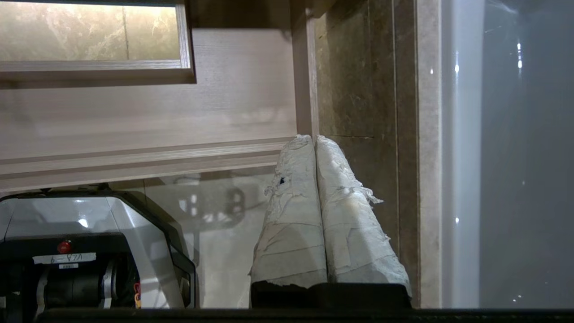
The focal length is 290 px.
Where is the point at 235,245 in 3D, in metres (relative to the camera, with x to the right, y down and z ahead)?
(-0.191, 0.297, 1.039)

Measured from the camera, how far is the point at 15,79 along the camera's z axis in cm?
57.6

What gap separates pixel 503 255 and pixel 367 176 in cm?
29.7

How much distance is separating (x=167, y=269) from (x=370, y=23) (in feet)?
2.542

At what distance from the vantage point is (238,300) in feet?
3.526

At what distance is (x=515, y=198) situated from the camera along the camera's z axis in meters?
0.524

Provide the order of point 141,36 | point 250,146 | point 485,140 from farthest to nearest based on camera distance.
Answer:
point 141,36, point 250,146, point 485,140

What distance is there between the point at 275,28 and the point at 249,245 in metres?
0.722

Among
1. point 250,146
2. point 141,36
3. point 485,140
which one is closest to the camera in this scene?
point 485,140

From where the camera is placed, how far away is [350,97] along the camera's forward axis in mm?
726

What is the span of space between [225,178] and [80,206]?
42.6 cm

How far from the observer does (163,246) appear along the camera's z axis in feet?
2.469

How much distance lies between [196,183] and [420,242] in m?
0.715

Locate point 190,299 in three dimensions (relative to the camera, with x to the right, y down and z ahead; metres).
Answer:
(-0.279, 0.389, 0.819)

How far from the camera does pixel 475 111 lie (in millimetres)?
499

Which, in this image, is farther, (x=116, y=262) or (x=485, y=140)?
(x=116, y=262)

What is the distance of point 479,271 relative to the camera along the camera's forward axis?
0.538 meters

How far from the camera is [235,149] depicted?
0.626 m

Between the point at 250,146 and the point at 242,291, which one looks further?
the point at 242,291

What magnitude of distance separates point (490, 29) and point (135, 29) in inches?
36.31

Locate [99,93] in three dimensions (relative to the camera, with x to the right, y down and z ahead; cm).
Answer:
(-42.9, -15.5, 65.0)

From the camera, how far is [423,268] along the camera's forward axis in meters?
0.535
